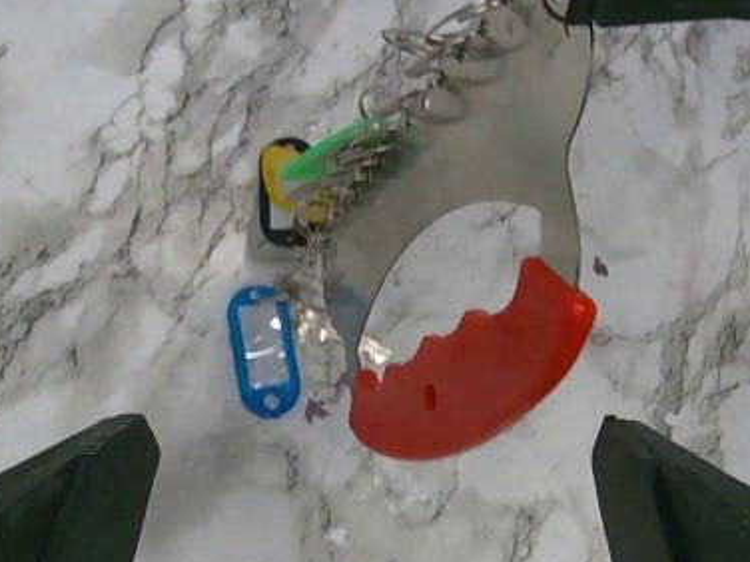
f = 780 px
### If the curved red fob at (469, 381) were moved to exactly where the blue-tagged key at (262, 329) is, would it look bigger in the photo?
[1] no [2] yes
[1] no

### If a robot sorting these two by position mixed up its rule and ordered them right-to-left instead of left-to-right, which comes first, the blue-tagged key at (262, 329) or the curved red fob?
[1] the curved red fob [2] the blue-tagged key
[1] the curved red fob

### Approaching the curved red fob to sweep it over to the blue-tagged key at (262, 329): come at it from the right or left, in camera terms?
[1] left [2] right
[2] right

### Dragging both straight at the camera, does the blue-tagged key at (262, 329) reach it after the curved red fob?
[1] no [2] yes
[2] yes

